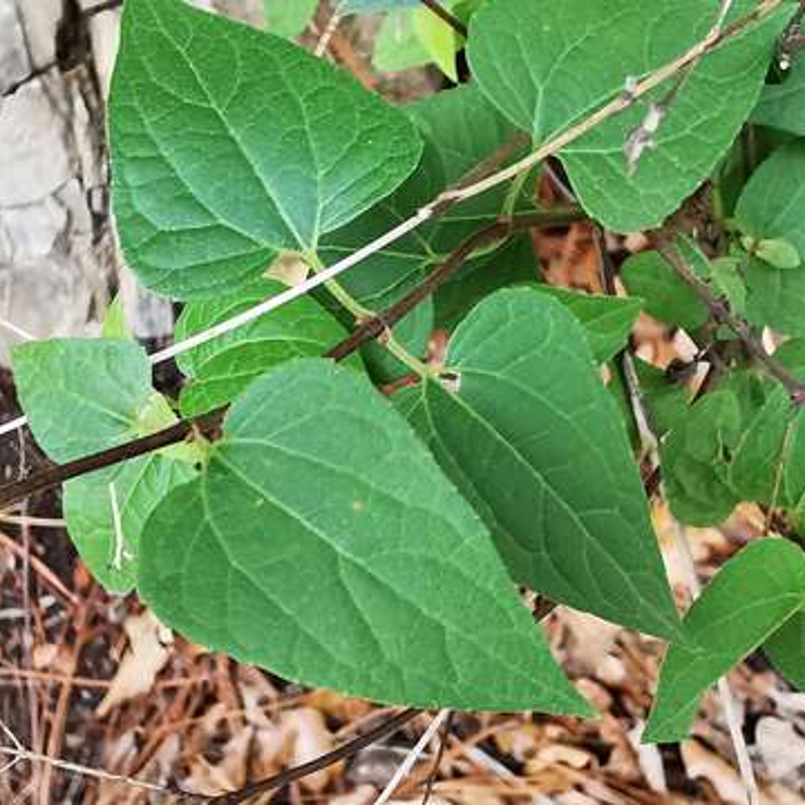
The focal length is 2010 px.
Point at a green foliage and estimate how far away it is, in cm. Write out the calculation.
Pixel: (343, 557)
Edge pixels: (209, 463), (584, 709)
Span in pixels = √((584 - 209)² + (709 - 463)²) = 448 px
Real span ≈ 9.6 cm
Depth = focal length · real span / span in pixels = 2010 · 9.6 / 448 = 43.1 cm
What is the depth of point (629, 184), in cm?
52.4
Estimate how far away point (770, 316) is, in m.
0.617
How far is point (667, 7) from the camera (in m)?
0.519
